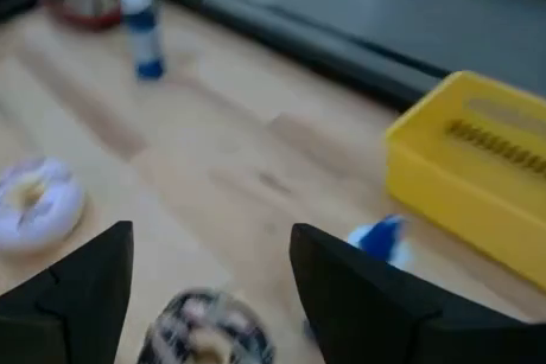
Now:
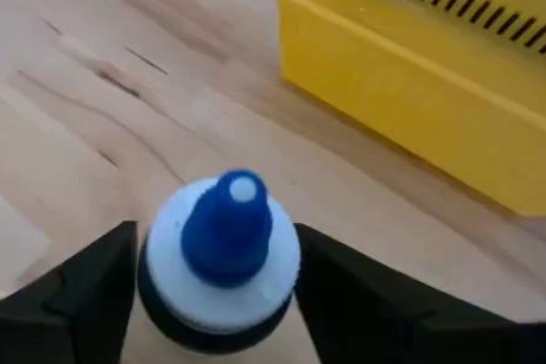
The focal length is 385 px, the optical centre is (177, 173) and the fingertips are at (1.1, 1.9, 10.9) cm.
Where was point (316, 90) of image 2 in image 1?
[413, 203]
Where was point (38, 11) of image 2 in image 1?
[221, 135]
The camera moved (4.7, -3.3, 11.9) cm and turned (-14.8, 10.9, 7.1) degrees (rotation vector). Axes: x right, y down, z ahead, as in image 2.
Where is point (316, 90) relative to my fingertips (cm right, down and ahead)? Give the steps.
Match in image 1: (413, 203)
Lens distortion: small, but the point shifts too little to triangulate reliably
Depth ≈ 18.9 cm
Right of the camera = (x - centre x) × depth / focal length = (316 - 177) × 18.9 / 385 = 6.8 cm
Down from the camera = (y - centre y) × depth / focal length = (90 - 173) × 18.9 / 385 = -4.1 cm
From the fingertips = (right, down, depth) - fingertips = (6.8, -4.1, 18.9) - (1.1, 1.9, 10.9) = (5.7, -6.0, 8.0) cm
Is that point where the fingertips would close? no
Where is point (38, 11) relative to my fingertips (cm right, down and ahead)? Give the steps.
Match in image 1: (221, 135)
Lens distortion: small
With the camera's turn undone = (221, 135) rotated by (14.8, -10.9, -7.1) degrees = (136, 29)
Disparity in x = 136 - 38 = 98 px
Pixels from centre = 136 - 177 = -41 px
Depth = (focal length × move right - pixels from centre × move ahead) / disparity = (385 × 4.7 - (-41) × 11.9) / 98 = (1809.5 - (-487.9)) / 98 = 2297.4 / 98 = 23.4 cm
Right of the camera = (x - centre x) × depth / focal length = (38 - 177) × 23.4 / 385 = -8.4 cm
Down from the camera = (y - centre y) × depth / focal length = (11 - 173) × 23.4 / 385 = -9.8 cm
From the fingertips = (right, down, depth) - fingertips = (-8.4, -9.8, 23.4) - (1.1, 1.9, 10.9) = (-9.5, -11.7, 12.5) cm
Is that point where the fingertips would close? no
